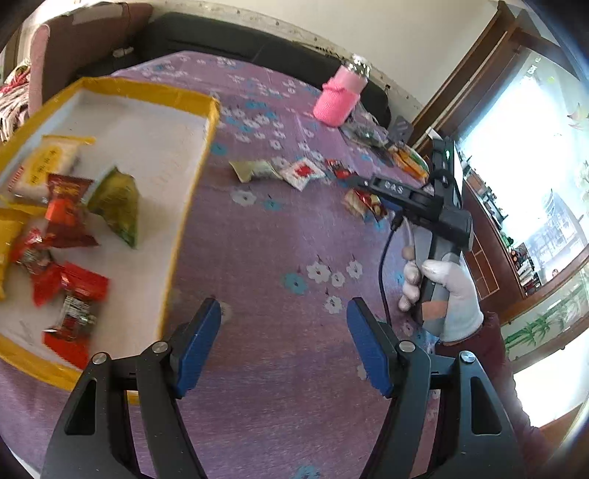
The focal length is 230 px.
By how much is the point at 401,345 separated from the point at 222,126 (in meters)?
0.32

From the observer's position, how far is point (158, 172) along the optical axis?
7.39 inches

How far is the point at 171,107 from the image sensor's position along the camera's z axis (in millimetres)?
234

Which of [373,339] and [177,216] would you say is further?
[177,216]

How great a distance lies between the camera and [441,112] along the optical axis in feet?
3.82

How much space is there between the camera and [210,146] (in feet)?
0.81

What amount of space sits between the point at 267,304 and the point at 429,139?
1587 millimetres

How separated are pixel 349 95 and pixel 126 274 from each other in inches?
19.53

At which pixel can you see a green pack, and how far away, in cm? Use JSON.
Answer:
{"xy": [117, 206], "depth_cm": 12.9}

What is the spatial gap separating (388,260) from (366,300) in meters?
0.09

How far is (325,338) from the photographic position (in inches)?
6.86

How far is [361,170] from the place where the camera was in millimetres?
385

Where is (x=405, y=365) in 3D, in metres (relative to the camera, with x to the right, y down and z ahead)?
(0.042, 0.043, 0.061)

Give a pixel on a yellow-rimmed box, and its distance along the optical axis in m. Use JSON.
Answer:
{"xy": [212, 121], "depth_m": 0.215}

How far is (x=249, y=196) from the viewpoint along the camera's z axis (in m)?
0.23

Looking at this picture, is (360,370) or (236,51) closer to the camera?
(360,370)

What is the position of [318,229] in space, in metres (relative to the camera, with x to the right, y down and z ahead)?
(0.039, -0.013, 0.246)

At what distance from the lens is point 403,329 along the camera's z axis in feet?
0.72

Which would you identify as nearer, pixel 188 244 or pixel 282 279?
pixel 188 244
